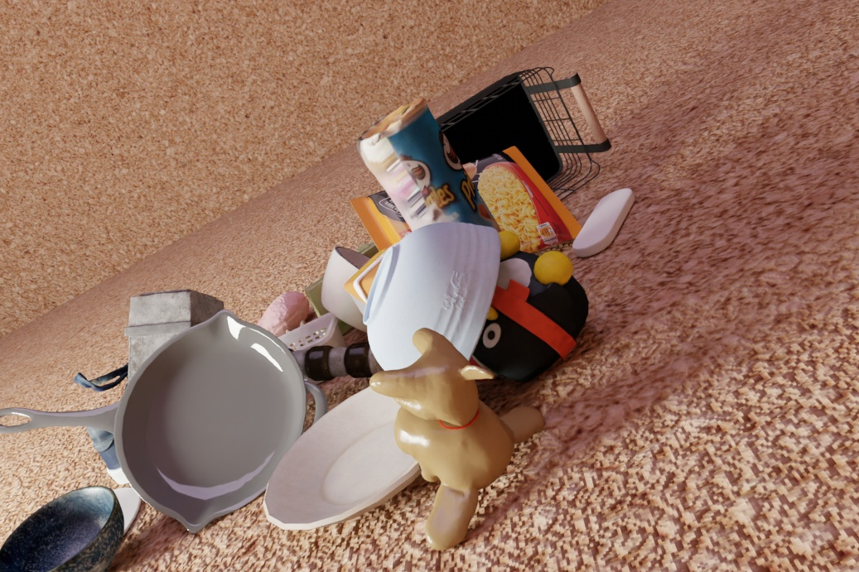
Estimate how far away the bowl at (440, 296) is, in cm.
61.3
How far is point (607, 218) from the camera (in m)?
0.832
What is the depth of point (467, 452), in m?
0.467
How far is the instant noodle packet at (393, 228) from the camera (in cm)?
85.9
